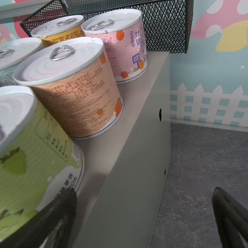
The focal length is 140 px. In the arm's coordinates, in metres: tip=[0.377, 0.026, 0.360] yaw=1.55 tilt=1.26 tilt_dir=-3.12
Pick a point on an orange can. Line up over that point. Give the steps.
Orange can: pixel (73, 92)
Going straight down, the gripper lands at: (161, 247)
Gap right in the picture ~ -0.046 m
Gap up in the picture ~ 0.056 m
Picture right, in the arm's axes = (cos(yaw), sin(yaw)) = (cos(1.55), sin(1.55)) = (0.021, 1.000)
Picture up, in the arm's axes = (-sin(yaw), cos(yaw)) = (-1.000, 0.021)
Move = gap right * picture right + gap up * picture up = -0.046 * (0.021, 1.000) + 0.056 * (-1.000, 0.021) = (-0.057, -0.045) m
New position = tip + move = (0.377, 0.026) + (-0.057, -0.045) = (0.320, -0.019) m
Length of the move = sqrt((-0.057)**2 + (-0.045)**2) = 0.073 m
Lined up already (within 0.02 m)? 0.073 >= 0.02, so no
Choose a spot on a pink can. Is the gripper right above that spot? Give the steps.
Pink can: pixel (120, 43)
Going straight down, the gripper lands at: (161, 247)
Gap right in the picture ~ -0.018 m
Gap up in the picture ~ 0.136 m
Picture right, in the arm's axes = (cos(yaw), sin(yaw)) = (cos(1.55), sin(1.55)) = (0.021, 1.000)
Picture up, in the arm's axes = (-sin(yaw), cos(yaw)) = (-1.000, 0.021)
Move = gap right * picture right + gap up * picture up = -0.018 * (0.021, 1.000) + 0.136 * (-1.000, 0.021) = (-0.136, -0.015) m
New position = tip + move = (0.377, 0.026) + (-0.136, -0.015) = (0.241, 0.011) m
Length of the move = sqrt((-0.136)**2 + (-0.015)**2) = 0.137 m
Lined up (within 0.02 m)? 0.137 >= 0.02, so no
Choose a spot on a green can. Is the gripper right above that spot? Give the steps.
Green can: pixel (3, 161)
Going straight down, the gripper lands at: (161, 247)
Gap right in the picture ~ -0.053 m
Gap up in the picture ~ 0.000 m
Picture right, in the arm's axes = (cos(yaw), sin(yaw)) = (cos(1.55), sin(1.55)) = (0.021, 1.000)
Picture up, in the arm's axes = (-sin(yaw), cos(yaw)) = (-1.000, 0.021)
Move = gap right * picture right + gap up * picture up = -0.053 * (0.021, 1.000) + 0.000 * (-1.000, 0.021) = (-0.001, -0.053) m
New position = tip + move = (0.377, 0.026) + (-0.001, -0.053) = (0.376, -0.027) m
Length of the move = sqrt((-0.001)**2 + (-0.053)**2) = 0.053 m
Lined up (within 0.02 m)? 0.053 >= 0.02, so no
